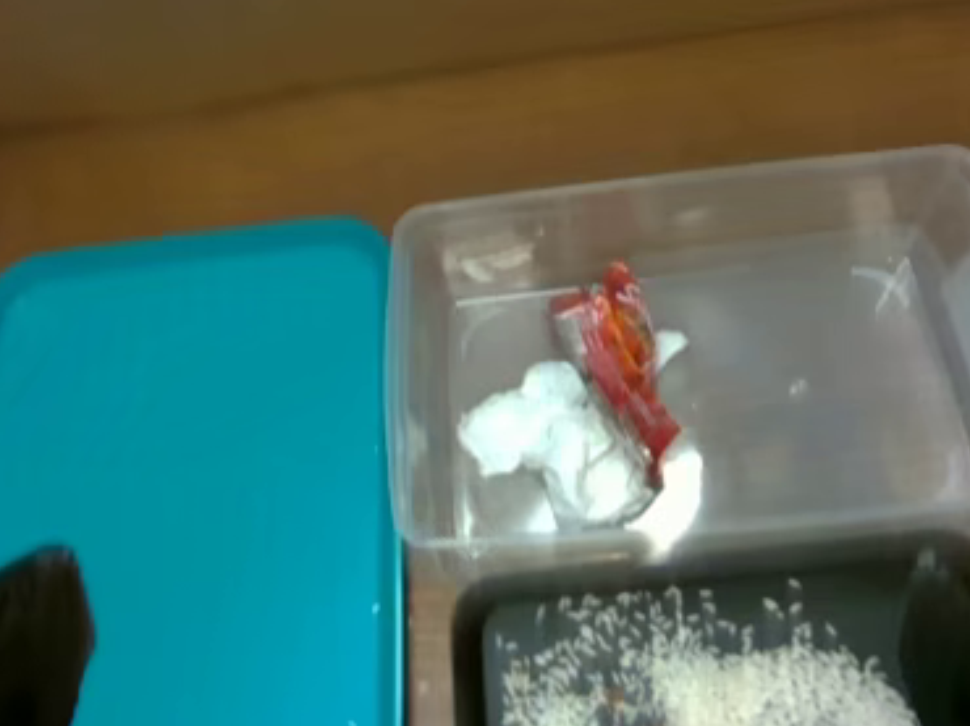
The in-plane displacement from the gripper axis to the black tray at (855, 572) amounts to 19.0 centimeters right and 25.1 centimeters down.
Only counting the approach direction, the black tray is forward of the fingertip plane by 27.1 centimeters.
